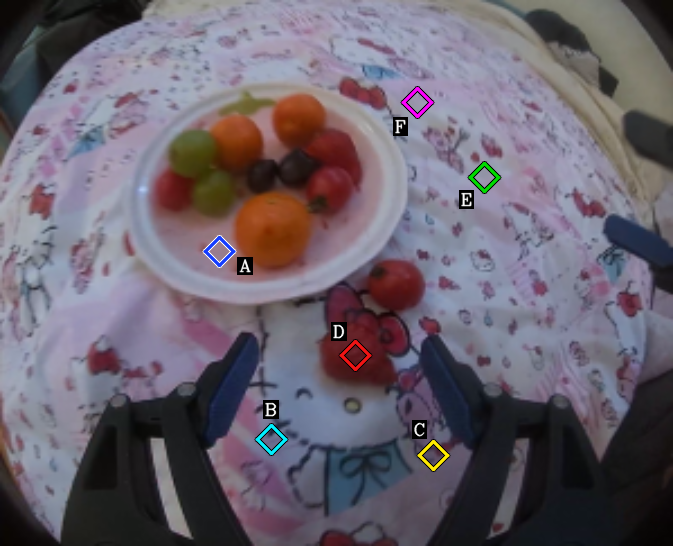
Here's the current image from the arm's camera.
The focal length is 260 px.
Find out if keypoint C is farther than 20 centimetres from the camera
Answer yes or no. no
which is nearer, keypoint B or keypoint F keypoint B
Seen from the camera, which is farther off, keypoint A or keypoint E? keypoint E
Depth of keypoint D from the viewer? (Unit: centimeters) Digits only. 11.5
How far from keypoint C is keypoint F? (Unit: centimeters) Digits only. 29.5
